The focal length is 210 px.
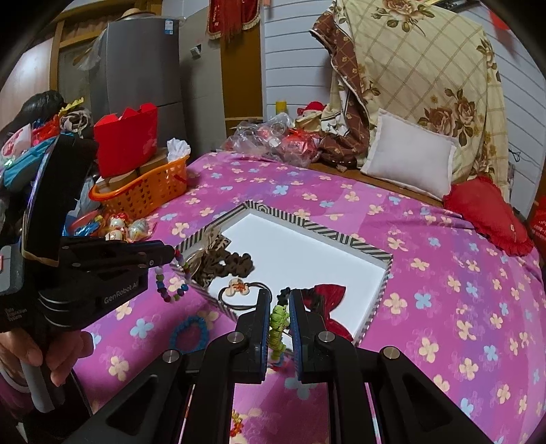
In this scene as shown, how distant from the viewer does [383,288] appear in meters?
0.272

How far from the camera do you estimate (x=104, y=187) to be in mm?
434

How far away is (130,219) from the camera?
45.2 cm

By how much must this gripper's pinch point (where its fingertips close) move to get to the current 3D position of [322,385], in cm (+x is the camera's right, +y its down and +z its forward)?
(5.6, 13.1, 7.4)

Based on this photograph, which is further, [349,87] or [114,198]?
[349,87]

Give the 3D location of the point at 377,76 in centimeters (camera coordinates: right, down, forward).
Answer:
(47.1, -76.3, 65.2)

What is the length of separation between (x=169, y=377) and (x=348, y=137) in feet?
3.193

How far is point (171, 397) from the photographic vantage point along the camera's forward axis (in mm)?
48

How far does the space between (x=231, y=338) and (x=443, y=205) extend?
90.1 cm

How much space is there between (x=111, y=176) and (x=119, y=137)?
0.116 metres

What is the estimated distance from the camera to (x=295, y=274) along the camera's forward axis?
342 mm

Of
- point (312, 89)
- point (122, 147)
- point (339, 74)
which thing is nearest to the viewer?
point (122, 147)

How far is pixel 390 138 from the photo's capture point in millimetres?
752

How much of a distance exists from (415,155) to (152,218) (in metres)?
0.989

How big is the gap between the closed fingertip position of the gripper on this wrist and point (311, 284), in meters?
0.206

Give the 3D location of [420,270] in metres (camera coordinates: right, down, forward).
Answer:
(0.284, 0.053, 0.335)

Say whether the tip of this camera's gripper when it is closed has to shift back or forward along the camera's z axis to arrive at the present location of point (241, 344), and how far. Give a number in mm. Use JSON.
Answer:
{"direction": "back", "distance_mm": 55}

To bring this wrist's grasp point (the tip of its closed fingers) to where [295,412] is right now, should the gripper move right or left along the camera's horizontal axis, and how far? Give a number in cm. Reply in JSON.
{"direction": "right", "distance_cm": 2.3}

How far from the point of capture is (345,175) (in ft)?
2.632

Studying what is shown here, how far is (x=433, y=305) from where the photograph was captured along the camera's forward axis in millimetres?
270

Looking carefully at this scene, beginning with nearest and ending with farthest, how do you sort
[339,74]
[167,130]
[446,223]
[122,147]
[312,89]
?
1. [122,147]
2. [446,223]
3. [339,74]
4. [312,89]
5. [167,130]

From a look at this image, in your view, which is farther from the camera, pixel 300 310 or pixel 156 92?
pixel 156 92

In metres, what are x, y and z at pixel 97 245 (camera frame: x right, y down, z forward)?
(-0.155, 0.002, 0.136)

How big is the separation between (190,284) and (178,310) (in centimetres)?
4.8

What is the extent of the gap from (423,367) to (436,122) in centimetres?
101.9

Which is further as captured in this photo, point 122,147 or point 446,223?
point 446,223

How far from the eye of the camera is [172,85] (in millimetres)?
993
